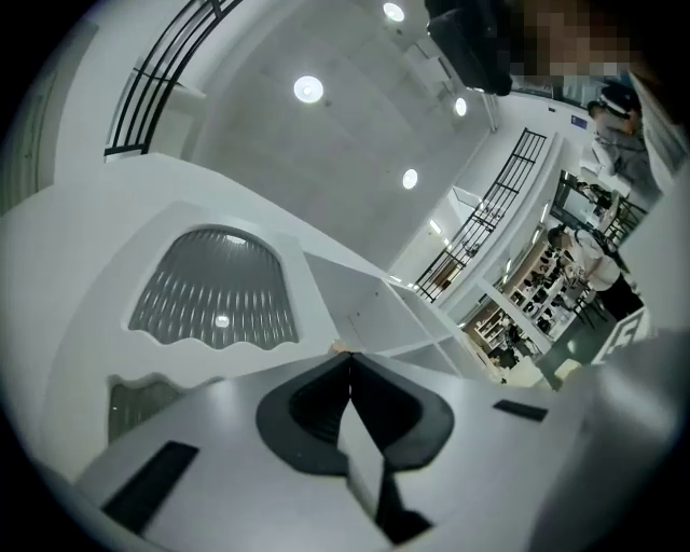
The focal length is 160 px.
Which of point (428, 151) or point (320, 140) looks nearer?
point (320, 140)

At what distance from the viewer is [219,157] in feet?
8.720

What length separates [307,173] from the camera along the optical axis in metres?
3.786

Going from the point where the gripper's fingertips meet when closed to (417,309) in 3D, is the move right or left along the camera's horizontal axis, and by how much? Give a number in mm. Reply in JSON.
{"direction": "right", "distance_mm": 353}

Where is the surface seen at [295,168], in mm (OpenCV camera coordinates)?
(-1304, -2686, 3610)

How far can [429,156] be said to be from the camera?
165.98 inches

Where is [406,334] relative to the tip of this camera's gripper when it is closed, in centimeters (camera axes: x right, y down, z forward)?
(19.8, 15.6, 41.8)

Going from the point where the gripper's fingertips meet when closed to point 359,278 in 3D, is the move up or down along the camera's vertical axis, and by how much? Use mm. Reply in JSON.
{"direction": "up", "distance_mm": 38}

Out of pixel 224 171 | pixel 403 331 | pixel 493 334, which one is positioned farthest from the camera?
pixel 493 334

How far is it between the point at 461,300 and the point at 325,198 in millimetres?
4767

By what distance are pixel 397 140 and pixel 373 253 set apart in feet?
12.964

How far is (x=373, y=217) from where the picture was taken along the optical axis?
17.686ft

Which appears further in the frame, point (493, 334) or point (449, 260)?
point (493, 334)

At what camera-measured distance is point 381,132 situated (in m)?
3.539

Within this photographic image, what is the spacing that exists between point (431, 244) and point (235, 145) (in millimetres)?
7782

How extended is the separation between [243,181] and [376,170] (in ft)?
11.957

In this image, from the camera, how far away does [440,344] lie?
606 millimetres

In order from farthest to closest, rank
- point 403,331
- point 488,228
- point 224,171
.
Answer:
1. point 488,228
2. point 224,171
3. point 403,331

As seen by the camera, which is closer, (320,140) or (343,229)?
(320,140)

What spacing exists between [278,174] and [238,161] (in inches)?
40.00

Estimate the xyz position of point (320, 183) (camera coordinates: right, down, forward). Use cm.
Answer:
(-73.4, -249.7, 411.4)

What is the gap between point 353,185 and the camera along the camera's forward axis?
4.448 m

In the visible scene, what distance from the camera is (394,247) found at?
6.264 meters

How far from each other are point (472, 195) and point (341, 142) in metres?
4.287

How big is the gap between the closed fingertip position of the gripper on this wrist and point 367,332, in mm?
582

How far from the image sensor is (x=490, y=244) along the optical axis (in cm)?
309.1

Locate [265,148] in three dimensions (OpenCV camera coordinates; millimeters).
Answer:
(-1900, -2945, 3000)
